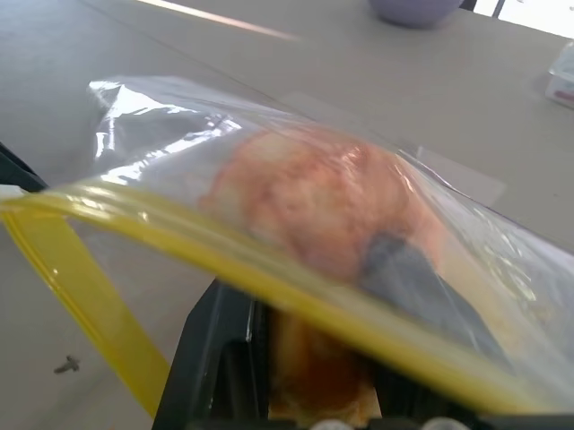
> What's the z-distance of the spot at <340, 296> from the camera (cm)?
7.1 cm.
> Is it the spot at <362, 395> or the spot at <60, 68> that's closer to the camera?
The spot at <362, 395>.
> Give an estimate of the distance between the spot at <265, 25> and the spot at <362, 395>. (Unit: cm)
41.2 cm.
